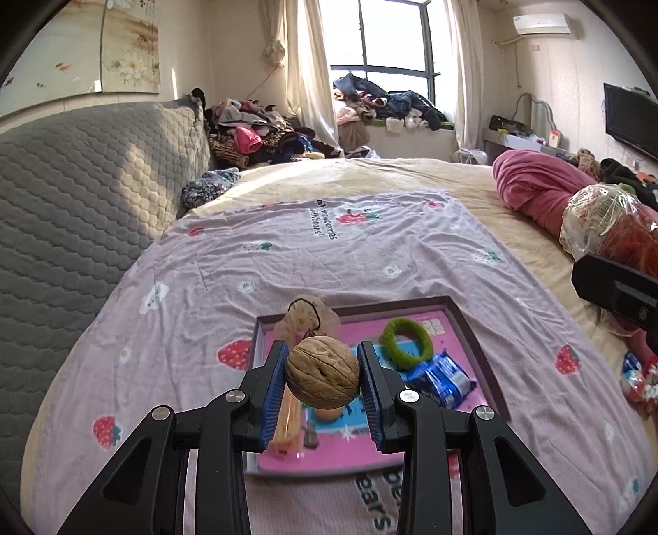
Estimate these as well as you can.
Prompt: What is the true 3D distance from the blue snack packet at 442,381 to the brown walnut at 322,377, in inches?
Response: 8.9

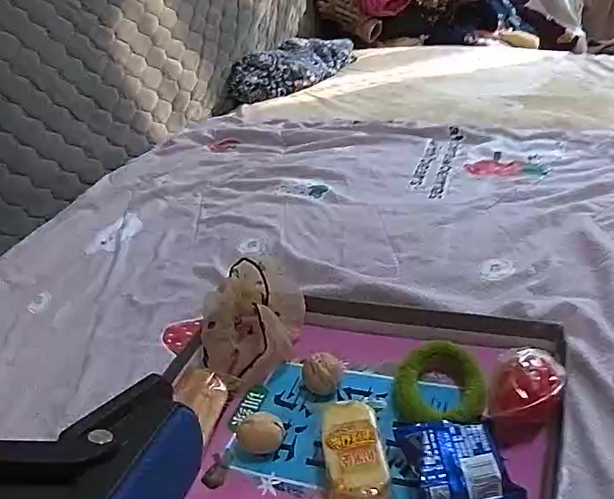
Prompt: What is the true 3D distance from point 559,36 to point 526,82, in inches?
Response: 38.2

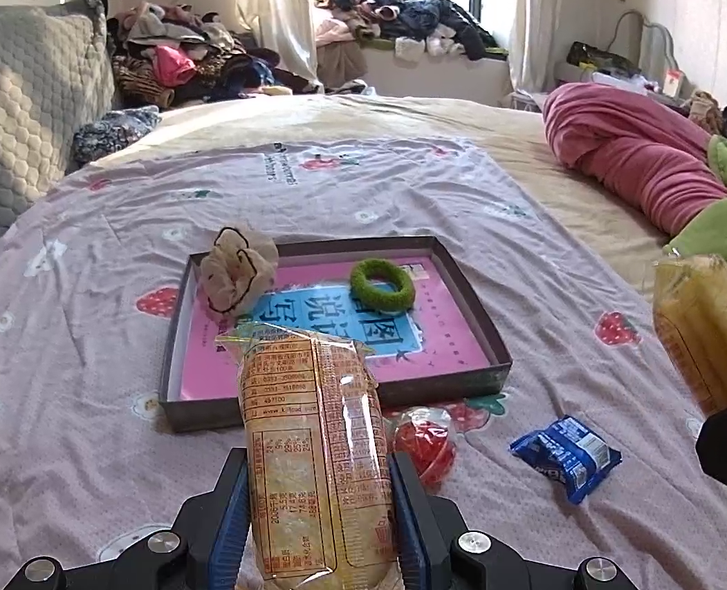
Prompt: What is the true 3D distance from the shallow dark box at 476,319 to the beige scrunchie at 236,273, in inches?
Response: 10.0

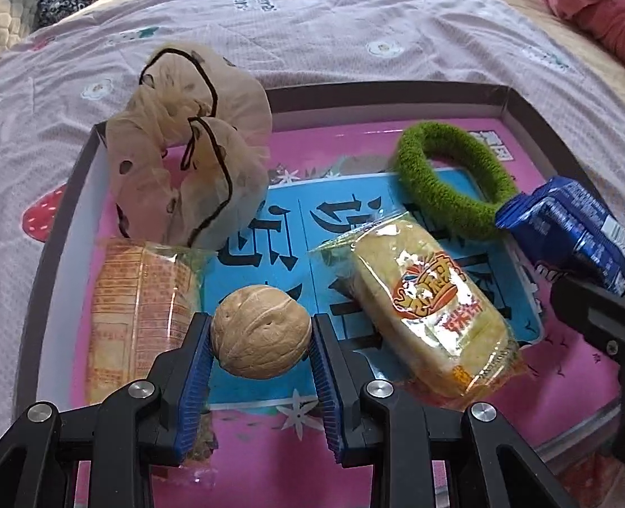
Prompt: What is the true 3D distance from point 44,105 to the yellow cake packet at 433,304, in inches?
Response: 14.8

